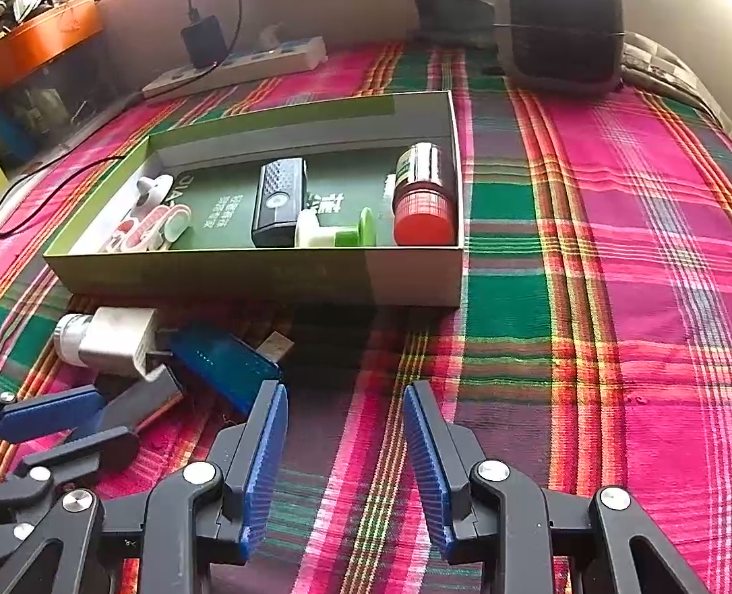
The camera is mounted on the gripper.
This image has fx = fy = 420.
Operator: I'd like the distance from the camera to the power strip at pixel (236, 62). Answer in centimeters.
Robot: About 44.7cm.
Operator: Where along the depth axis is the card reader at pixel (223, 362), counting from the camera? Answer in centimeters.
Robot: About 16.0cm.
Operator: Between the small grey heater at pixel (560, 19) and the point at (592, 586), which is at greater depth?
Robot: The small grey heater at pixel (560, 19).
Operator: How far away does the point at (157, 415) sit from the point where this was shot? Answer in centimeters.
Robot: About 15.6cm.
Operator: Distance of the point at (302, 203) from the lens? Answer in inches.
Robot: About 8.2in.
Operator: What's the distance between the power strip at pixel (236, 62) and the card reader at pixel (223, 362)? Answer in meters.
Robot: About 0.445m.
